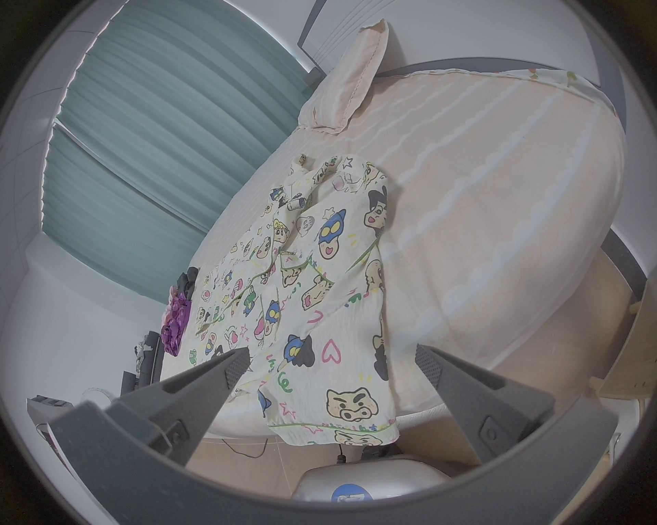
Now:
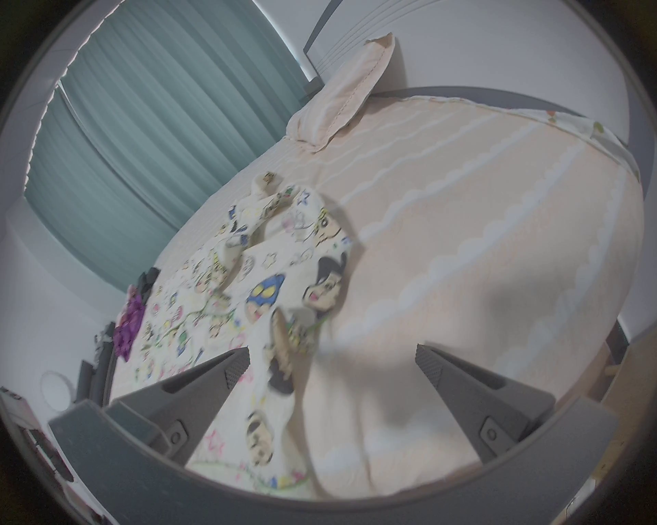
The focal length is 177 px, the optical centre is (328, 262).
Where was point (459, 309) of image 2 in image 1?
[480, 206]
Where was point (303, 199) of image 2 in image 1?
[348, 163]
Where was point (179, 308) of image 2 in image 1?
[239, 281]
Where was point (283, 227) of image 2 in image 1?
[334, 188]
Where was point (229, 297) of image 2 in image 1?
[294, 252]
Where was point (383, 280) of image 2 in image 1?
[425, 201]
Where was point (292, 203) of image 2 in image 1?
[337, 169]
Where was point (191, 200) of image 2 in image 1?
[214, 204]
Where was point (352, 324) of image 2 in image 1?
[410, 231]
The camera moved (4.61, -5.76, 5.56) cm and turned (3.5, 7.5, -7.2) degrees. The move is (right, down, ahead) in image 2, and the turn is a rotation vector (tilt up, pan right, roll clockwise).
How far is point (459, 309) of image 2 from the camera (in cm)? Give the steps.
In image 1: (480, 206)
Lens distortion: too large to triangulate
Depth by eye ≈ 9.6 cm
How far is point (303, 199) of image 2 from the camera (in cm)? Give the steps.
In image 1: (348, 163)
Lens distortion: too large to triangulate
Depth by eye ≈ 21.7 cm
